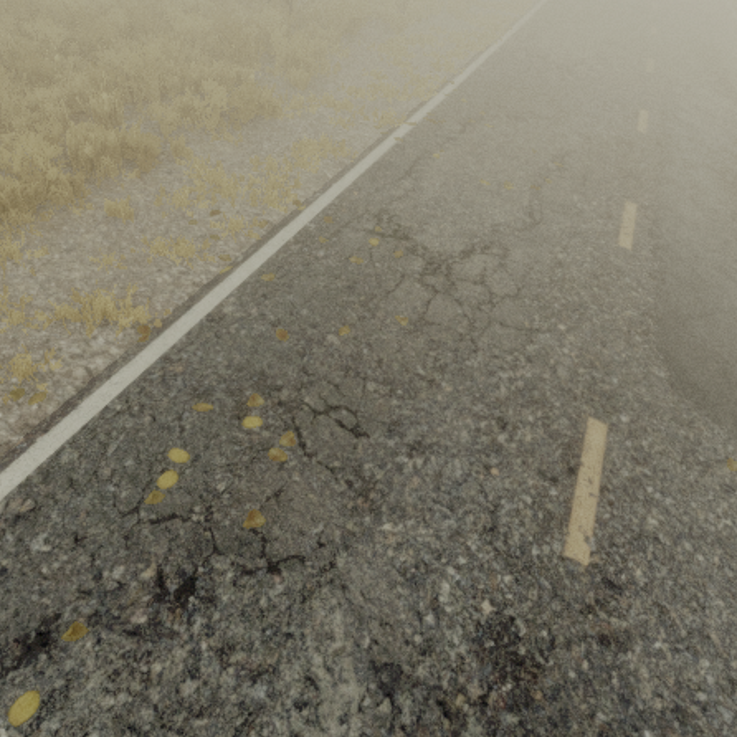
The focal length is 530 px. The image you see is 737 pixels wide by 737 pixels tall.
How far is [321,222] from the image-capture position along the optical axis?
6308 millimetres

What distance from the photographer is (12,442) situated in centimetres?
355

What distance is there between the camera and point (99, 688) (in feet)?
8.55

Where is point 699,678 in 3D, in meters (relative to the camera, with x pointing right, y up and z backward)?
(2.08, -1.98, -3.61)

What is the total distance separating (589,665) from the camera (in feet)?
11.3

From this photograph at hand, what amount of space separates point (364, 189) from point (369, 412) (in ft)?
12.6

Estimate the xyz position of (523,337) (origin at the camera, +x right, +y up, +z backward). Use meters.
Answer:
(1.52, 0.30, -5.58)

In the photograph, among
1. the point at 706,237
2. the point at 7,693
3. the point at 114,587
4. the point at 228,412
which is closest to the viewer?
the point at 7,693

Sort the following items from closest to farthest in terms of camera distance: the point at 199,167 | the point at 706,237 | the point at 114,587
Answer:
the point at 114,587 < the point at 199,167 < the point at 706,237

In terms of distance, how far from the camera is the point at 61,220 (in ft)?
17.7

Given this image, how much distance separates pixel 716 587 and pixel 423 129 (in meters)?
7.49

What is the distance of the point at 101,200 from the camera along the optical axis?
19.0ft

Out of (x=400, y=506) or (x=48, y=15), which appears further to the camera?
(x=48, y=15)

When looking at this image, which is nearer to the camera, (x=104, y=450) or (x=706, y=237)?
(x=104, y=450)

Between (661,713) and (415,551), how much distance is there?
5.51 ft

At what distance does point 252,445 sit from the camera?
3888mm

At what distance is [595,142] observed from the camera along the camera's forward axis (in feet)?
33.0

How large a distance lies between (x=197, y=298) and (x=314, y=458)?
2.10 metres

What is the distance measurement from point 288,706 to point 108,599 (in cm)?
119

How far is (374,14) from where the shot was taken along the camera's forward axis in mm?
13618

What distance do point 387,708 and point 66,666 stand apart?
1.76m

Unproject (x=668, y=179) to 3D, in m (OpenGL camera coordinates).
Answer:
(4.94, 3.16, -9.63)
